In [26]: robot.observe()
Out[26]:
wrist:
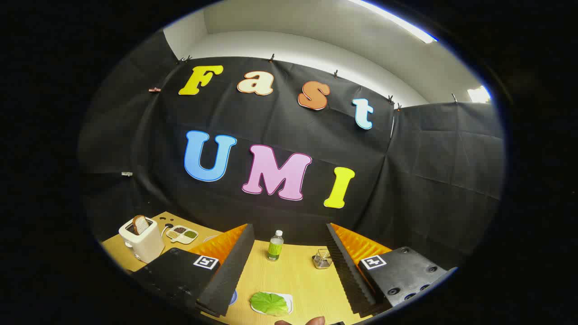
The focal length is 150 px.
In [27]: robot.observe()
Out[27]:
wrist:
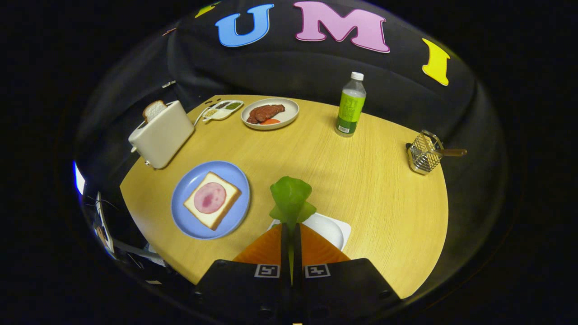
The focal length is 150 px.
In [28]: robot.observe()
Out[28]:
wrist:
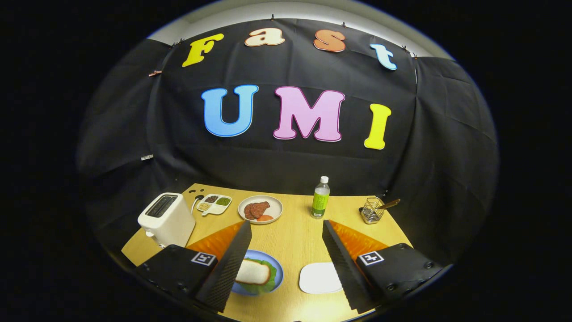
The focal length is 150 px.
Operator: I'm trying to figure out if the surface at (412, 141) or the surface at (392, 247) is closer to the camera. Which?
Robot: The surface at (392, 247).
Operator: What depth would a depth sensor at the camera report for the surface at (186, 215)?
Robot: 16.0 inches.
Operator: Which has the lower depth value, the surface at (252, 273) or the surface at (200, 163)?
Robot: The surface at (252, 273).
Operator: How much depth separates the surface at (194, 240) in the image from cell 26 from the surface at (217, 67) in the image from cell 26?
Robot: 6.8 inches.
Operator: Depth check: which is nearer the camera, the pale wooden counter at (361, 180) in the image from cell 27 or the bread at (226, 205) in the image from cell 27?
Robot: The bread.
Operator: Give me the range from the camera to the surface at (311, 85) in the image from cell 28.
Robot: 24.4 inches.
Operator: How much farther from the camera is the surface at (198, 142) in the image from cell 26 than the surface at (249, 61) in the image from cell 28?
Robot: 6.6 inches.
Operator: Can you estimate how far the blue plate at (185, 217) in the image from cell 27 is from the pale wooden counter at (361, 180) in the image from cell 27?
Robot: 15.8 inches.
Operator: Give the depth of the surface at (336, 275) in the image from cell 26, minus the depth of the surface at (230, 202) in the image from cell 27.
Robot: 9.2 inches.
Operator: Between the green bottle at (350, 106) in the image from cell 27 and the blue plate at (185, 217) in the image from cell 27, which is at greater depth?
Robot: The green bottle.
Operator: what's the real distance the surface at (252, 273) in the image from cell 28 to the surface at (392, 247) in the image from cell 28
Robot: 14.9 inches.
